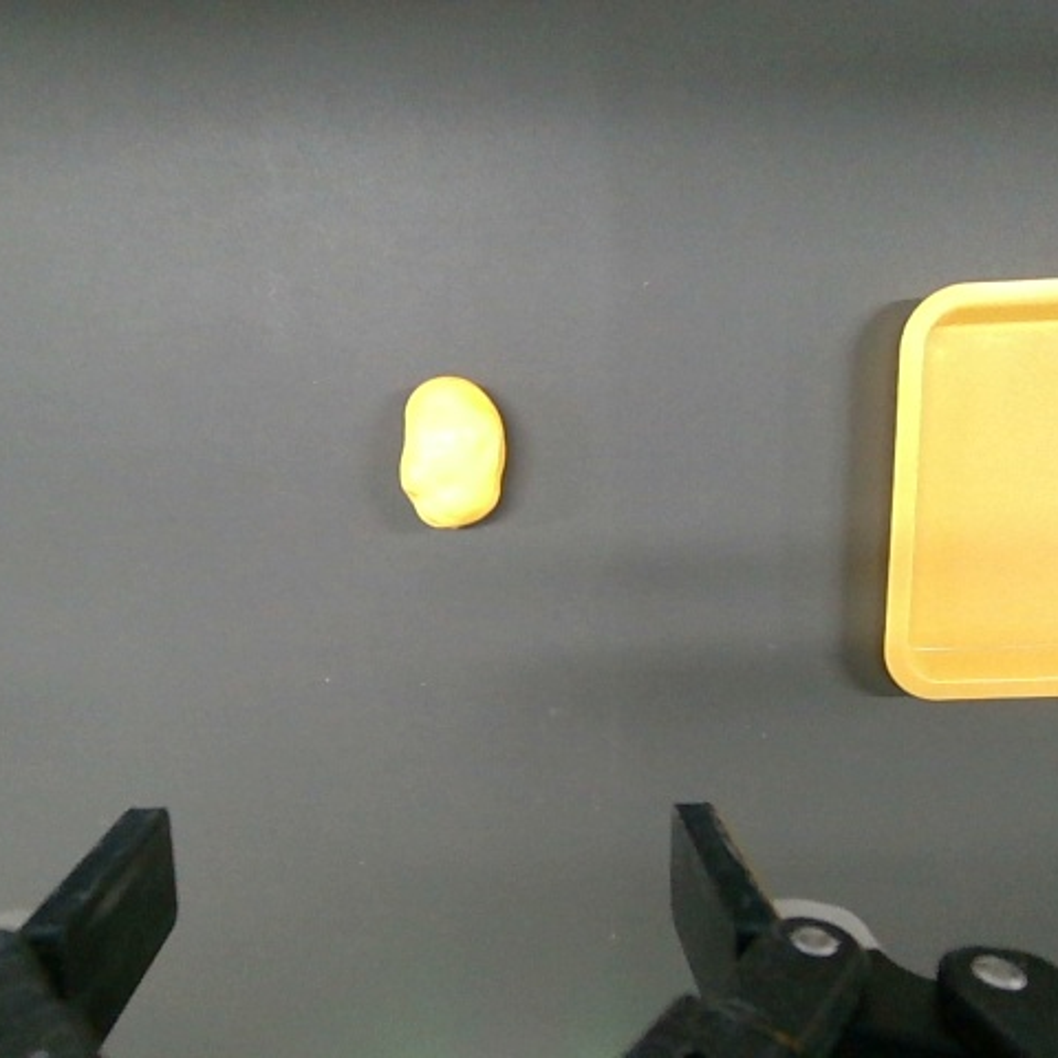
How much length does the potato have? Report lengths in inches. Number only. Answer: 3.7
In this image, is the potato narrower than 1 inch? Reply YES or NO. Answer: NO
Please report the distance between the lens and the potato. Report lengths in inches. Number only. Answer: 20.4
